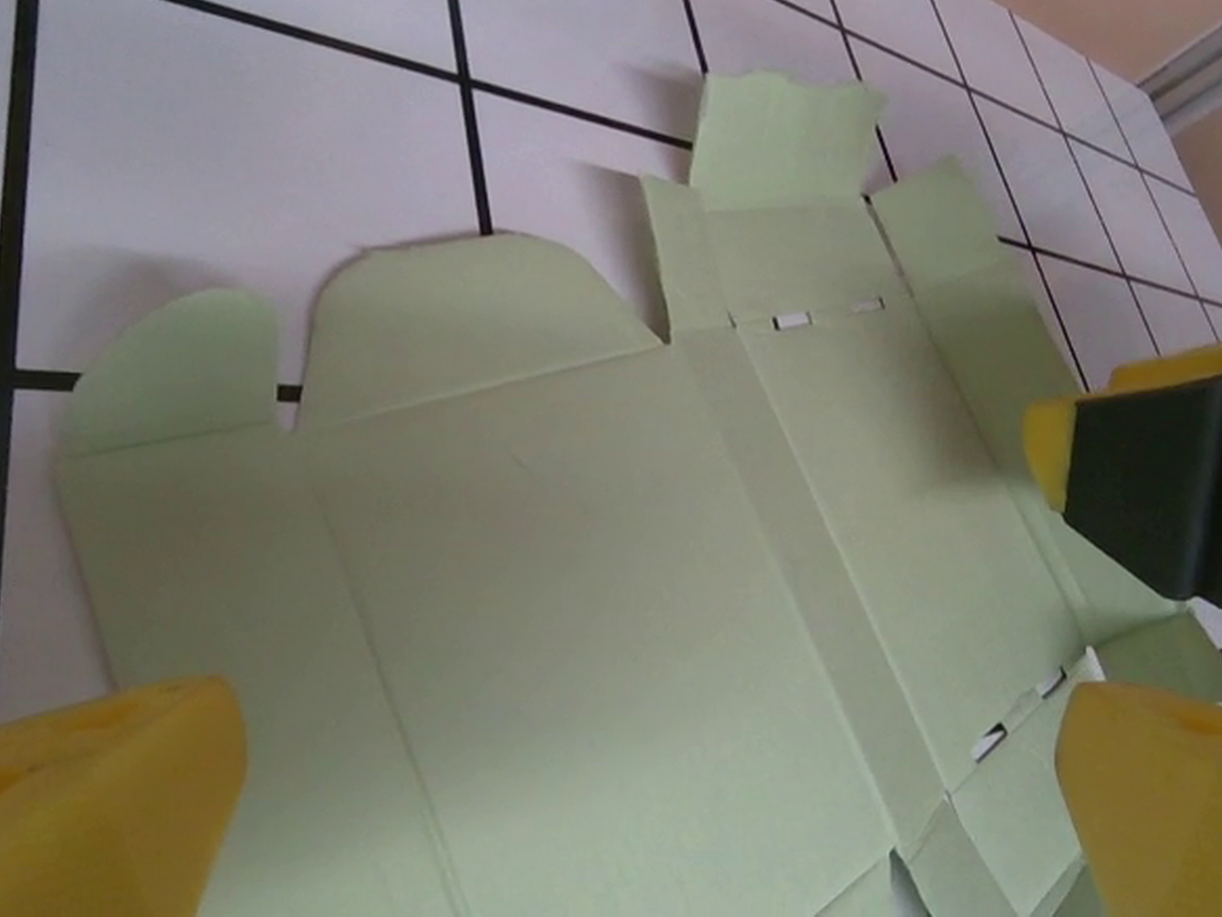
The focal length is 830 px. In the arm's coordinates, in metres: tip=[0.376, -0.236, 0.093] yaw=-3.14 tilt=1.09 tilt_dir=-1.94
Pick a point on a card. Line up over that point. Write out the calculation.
Card: at (601, 583)
Going straight down, the gripper lands at: (392, 781)
Offset right in the picture ≈ 0.043 m
Offset up in the picture ≈ 0.047 m
Picture right, in the arm's axes = (cos(yaw), sin(yaw)) = (cos(-3.14), sin(-3.14)) = (-1.000, -0.002)
Picture up, in the arm's axes = (-sin(yaw), cos(yaw)) = (0.002, -1.000)
Move = offset right · picture right + offset up · picture up = 0.043 · (-1.000, -0.002) + 0.047 · (0.002, -1.000) = (-0.043, -0.047) m
Target = tip + move = (0.376, -0.236) + (-0.043, -0.047) = (0.333, -0.283) m
Distance to move = √((-0.043)² + (-0.047)²) = 0.064 m
Already lined up (within 0.02 m)? 0.064 ≥ 0.02, so no
